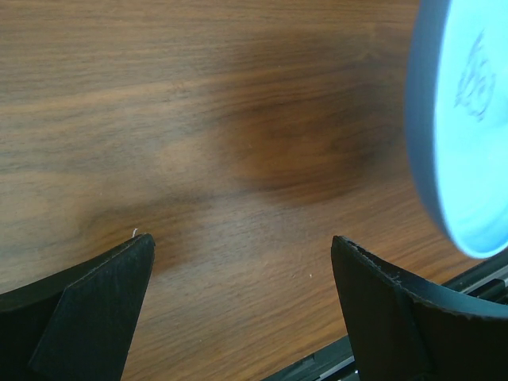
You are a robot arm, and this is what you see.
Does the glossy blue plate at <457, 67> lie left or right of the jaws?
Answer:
From what I can see, right.
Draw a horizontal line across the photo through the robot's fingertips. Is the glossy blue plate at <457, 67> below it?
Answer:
No.
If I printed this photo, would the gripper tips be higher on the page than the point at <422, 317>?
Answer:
Yes.
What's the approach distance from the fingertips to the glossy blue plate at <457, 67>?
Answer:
About 70 millimeters, forward only.
